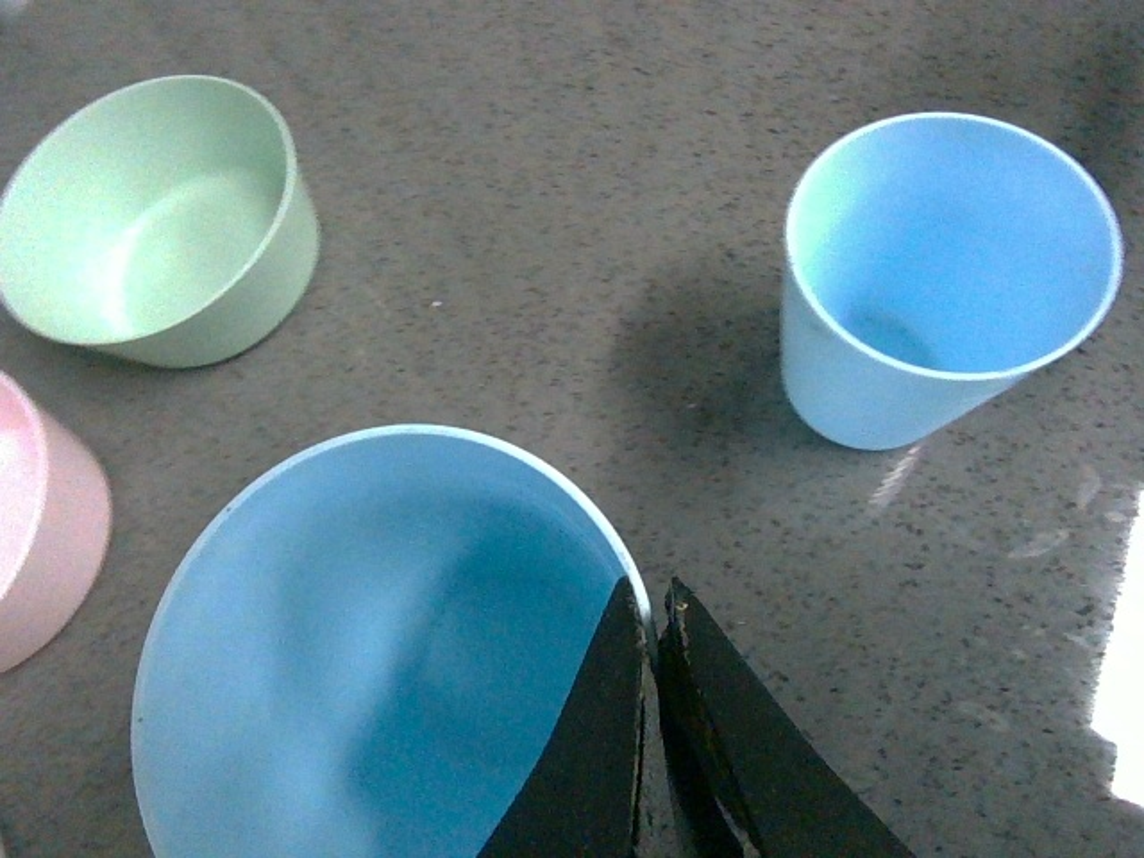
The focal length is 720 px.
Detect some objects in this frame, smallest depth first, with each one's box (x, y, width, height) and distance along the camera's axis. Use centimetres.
- pink cup: [0, 374, 111, 298], 22.2 cm
- light green cup: [0, 75, 318, 293], 30.9 cm

